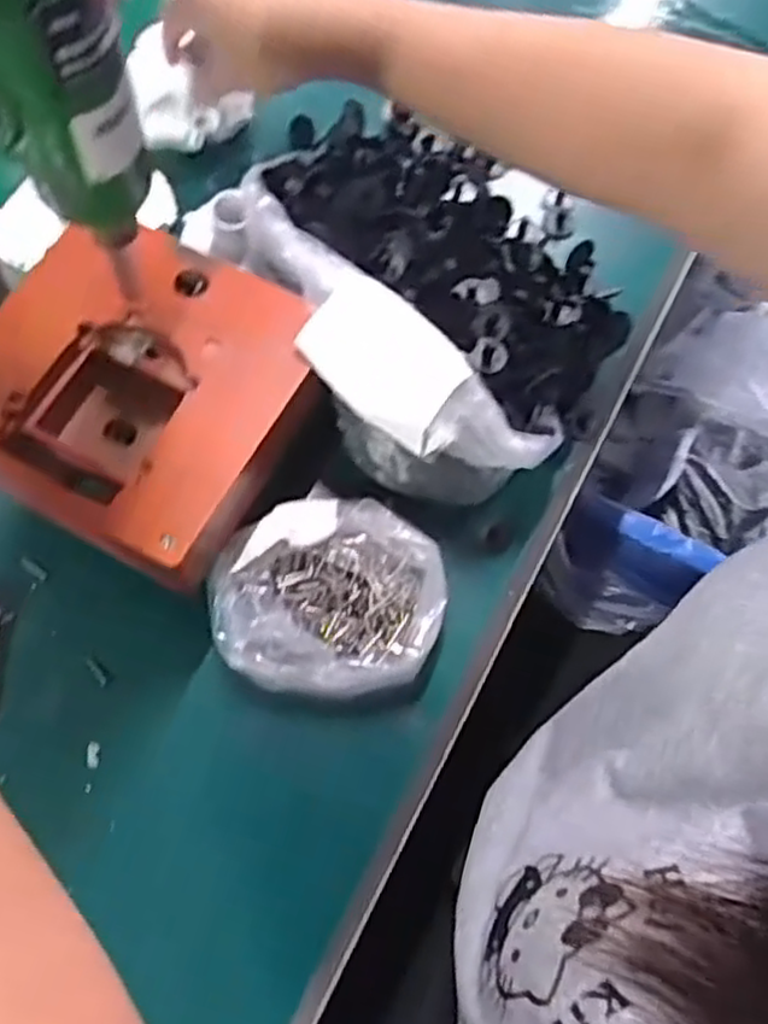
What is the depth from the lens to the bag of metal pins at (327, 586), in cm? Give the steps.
Edges: (207, 595), (447, 595)
Physical size across the line of sight ~ 12.3 cm
Apparent size = 447 - 207 = 240 px
Focal length ~ 820 px
Depth = focal length * physical size / apparent size = 820 * 12.3 / 240 = 42.0 cm
